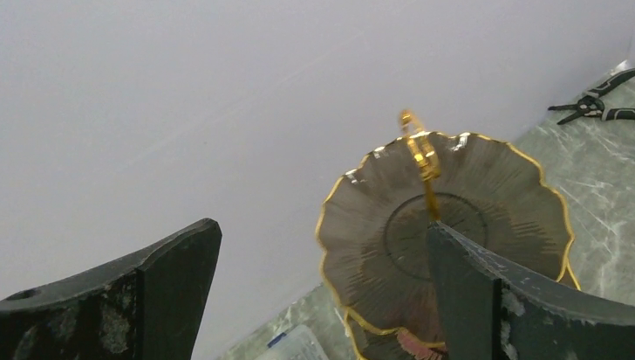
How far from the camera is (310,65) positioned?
1.314 feet

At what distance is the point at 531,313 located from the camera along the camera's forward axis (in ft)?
0.22

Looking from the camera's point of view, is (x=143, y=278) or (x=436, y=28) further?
(x=436, y=28)

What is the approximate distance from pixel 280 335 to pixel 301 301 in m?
0.08

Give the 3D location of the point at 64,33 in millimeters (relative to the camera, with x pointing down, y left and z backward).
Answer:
(-115, 198, -304)

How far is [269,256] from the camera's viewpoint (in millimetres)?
508

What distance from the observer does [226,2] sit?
1.107ft

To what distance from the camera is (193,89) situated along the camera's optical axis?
0.36 meters

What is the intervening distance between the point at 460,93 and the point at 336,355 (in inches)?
15.26

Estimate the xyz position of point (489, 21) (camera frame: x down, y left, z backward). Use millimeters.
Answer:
(-202, -220, -469)

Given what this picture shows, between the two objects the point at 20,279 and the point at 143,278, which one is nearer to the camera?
the point at 143,278

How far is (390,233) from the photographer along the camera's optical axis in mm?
288

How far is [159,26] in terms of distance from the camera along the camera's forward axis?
0.33 m

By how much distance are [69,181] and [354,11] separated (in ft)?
1.06

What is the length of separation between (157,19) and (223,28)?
0.181 ft

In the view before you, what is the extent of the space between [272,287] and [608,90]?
2.032 ft

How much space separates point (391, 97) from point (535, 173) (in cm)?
23.8

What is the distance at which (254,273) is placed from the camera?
1.674ft

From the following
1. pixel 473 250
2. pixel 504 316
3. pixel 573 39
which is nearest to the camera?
pixel 504 316

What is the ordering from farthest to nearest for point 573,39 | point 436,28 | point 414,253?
point 573,39, point 436,28, point 414,253

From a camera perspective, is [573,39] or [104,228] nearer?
[104,228]

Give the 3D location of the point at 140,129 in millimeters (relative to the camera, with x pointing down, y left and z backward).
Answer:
(-47, 166, -362)

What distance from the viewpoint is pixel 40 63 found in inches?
12.08
